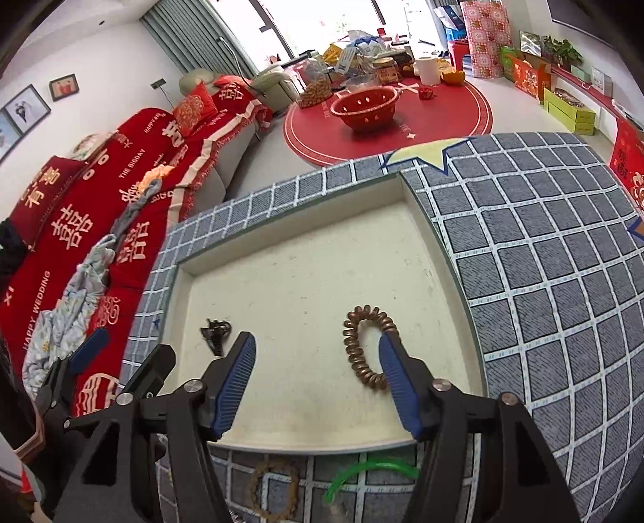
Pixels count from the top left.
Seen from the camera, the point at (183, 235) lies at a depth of 0.402 meters.
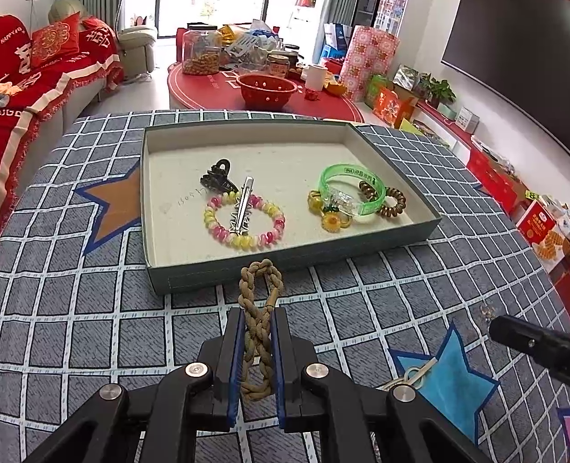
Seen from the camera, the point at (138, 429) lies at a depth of 0.055 meters.
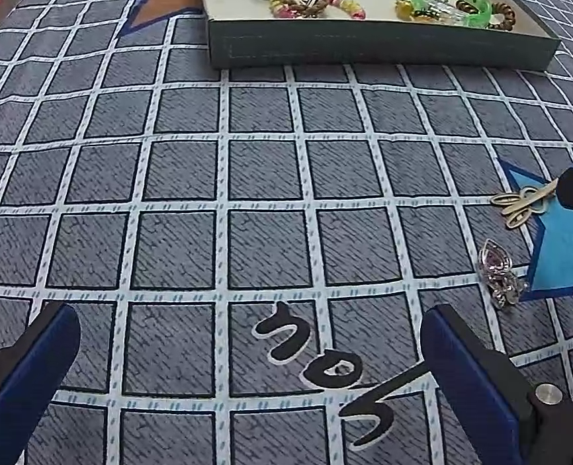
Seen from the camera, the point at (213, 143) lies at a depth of 0.199 meters.
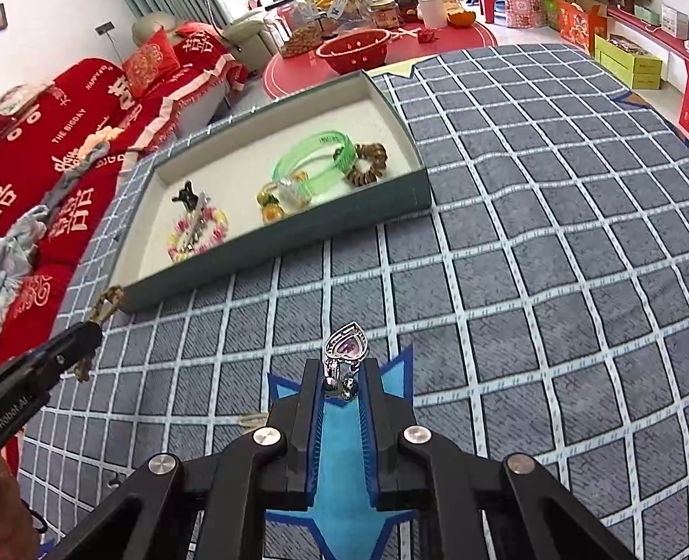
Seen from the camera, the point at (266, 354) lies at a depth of 0.208 meters.
